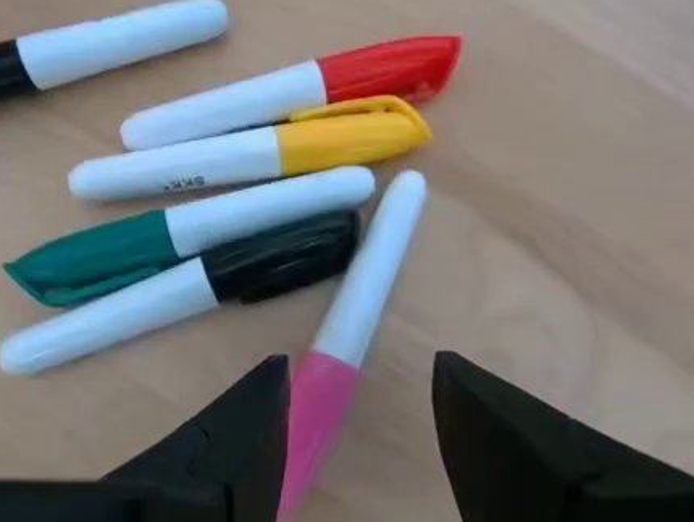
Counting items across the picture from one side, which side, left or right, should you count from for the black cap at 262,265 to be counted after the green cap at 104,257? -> left
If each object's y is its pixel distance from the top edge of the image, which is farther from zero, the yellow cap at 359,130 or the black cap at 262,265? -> the black cap
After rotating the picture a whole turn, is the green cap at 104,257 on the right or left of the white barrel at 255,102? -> left
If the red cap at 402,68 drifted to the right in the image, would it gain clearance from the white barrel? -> yes
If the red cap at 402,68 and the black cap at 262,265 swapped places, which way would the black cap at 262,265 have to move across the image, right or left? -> right
